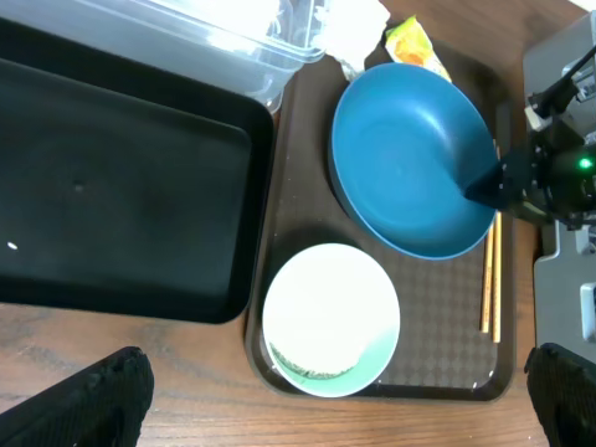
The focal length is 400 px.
Judging by eye, the spot at pixel x=414, y=106 is 43.1cm from the camera.
The camera is separated from the spot at pixel x=117, y=427 by 8.6cm.
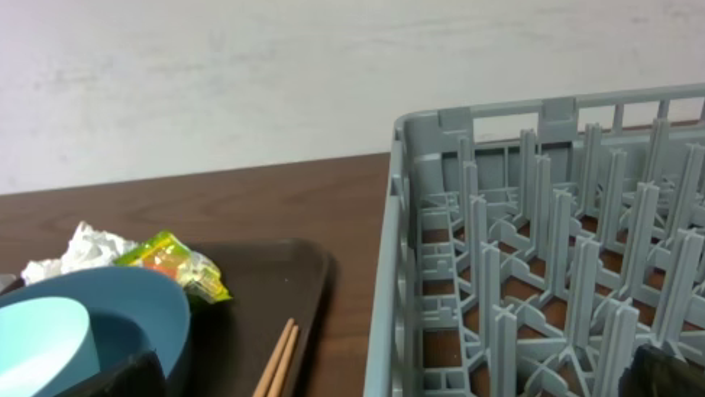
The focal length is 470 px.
Judging by eye, the spot at pixel x=167, y=344 is 32.1cm from the camera.
The camera is separated from the spot at pixel x=76, y=300 by 35.9cm.
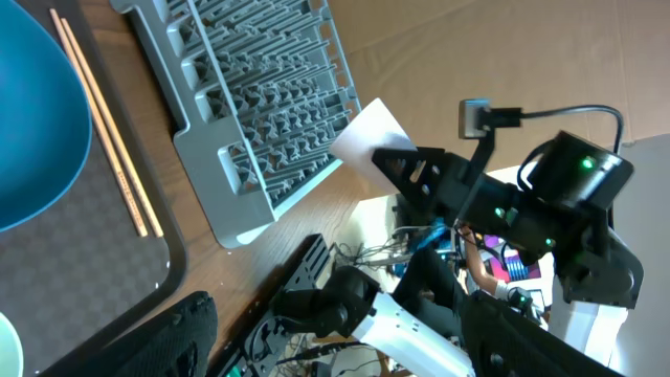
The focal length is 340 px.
Judging by eye, the spot at pixel x=208, y=338 is 9.3cm from the camera.
The camera is separated from the spot at pixel x=484, y=62 by 79.4cm.
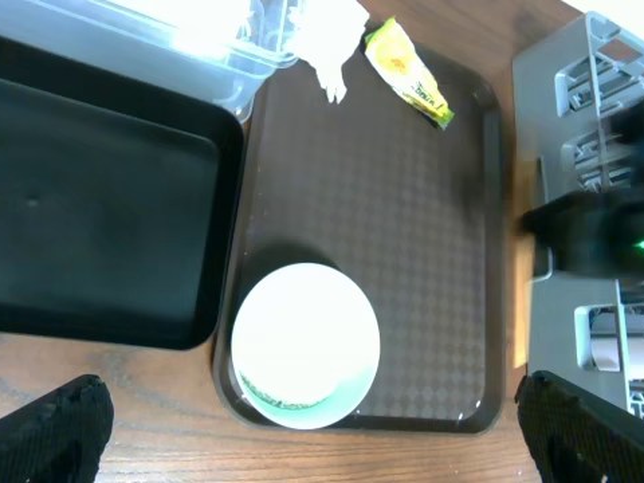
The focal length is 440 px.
Judging by eye, the spot at pixel x=148, y=290 is 32.2cm from the camera.
The camera is separated from the spot at pixel x=281, y=321 by 35.1cm.
